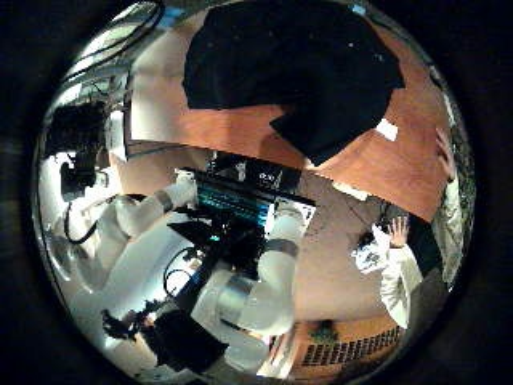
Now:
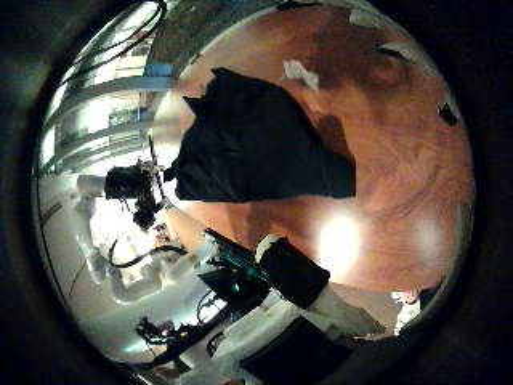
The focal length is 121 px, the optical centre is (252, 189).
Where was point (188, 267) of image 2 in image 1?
[156, 208]
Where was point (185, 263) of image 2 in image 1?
[152, 204]
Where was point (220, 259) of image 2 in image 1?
[195, 206]
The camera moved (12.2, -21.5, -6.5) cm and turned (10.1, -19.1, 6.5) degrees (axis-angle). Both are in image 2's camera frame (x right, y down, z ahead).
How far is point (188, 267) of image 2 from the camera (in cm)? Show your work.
Match in image 1: (156, 208)
Lens distortion: too large to triangulate
Depth by eye ≈ 48.7 cm
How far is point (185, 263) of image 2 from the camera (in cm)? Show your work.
Match in image 1: (152, 204)
Lens distortion: too large to triangulate
Depth by eye ≈ 49.0 cm
